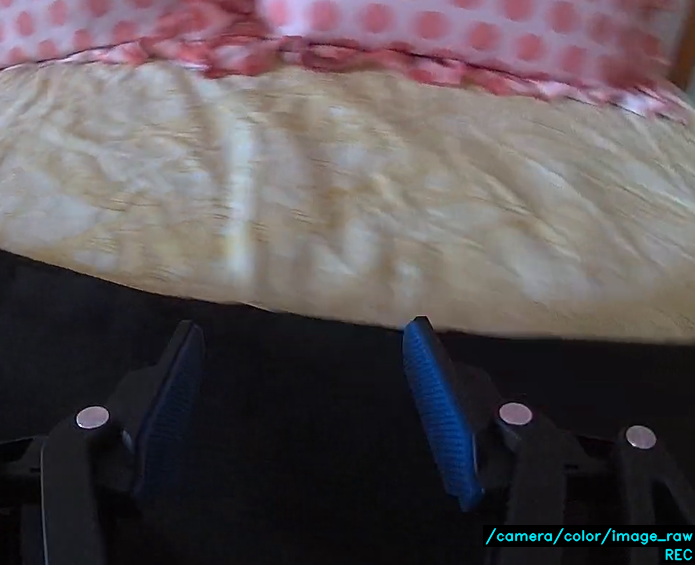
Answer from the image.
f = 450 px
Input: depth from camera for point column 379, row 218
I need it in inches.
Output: 8.8 in.
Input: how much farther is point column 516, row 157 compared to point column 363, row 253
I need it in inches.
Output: 2.4 in.
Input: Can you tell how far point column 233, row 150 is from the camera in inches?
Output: 10.0 in.
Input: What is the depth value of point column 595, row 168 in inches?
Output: 10.6 in.
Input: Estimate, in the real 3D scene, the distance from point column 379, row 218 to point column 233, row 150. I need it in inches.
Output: 4.0 in.
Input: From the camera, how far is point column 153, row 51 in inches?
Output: 12.7 in.
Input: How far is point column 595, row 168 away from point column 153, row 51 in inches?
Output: 14.5 in.
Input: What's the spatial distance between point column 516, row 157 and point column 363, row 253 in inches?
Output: 5.4 in.
